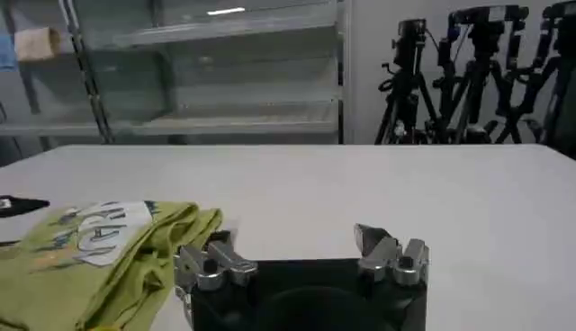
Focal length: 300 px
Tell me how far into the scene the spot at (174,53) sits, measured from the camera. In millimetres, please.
1508 millimetres
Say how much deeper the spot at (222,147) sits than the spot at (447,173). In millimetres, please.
234 millimetres
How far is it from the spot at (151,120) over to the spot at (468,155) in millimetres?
1362 millimetres
